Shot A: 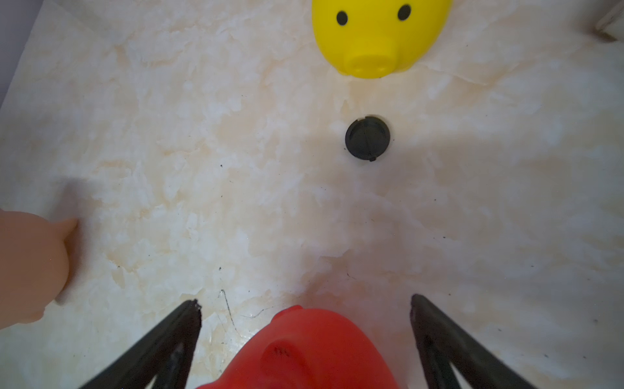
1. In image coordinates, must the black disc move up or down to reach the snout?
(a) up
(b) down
a
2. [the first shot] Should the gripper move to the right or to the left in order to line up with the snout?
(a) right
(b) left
a
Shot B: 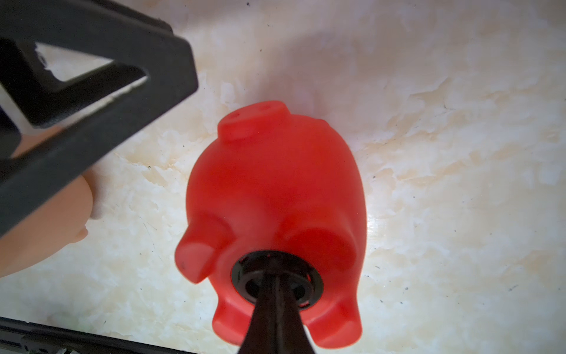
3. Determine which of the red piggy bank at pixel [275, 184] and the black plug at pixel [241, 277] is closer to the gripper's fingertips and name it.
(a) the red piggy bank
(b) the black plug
b
